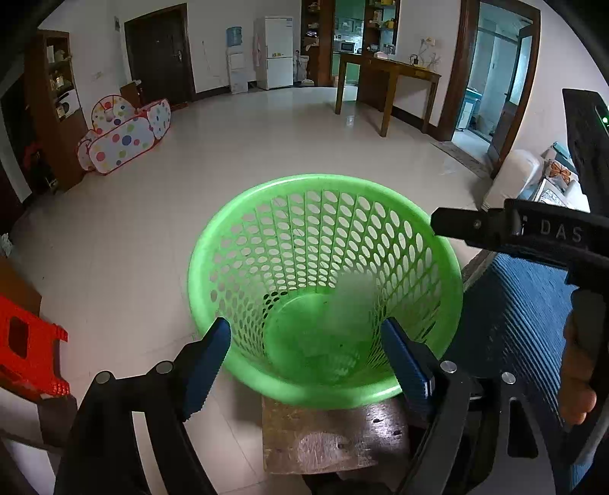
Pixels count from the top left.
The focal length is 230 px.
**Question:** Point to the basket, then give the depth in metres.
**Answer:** [323, 289], 0.44 metres

